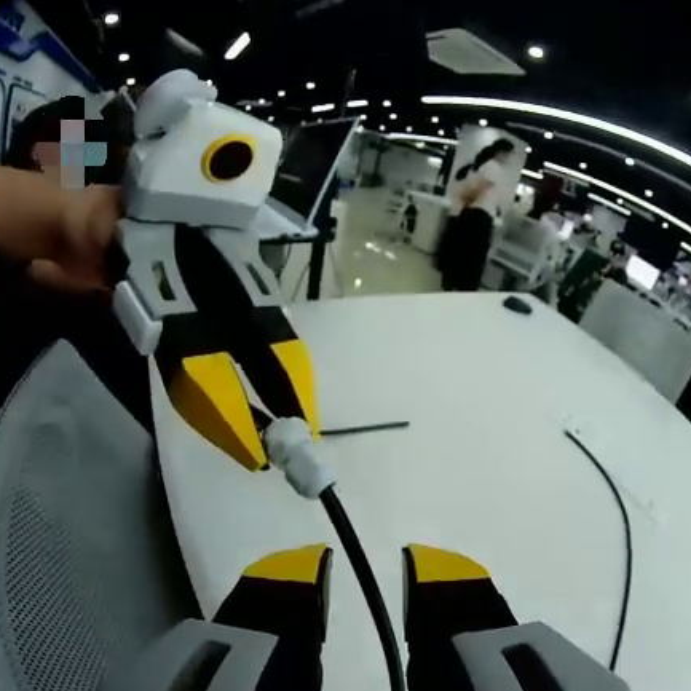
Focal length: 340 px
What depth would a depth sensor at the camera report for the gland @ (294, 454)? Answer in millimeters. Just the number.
116

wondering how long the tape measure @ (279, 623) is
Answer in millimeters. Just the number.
No tape measure in this image

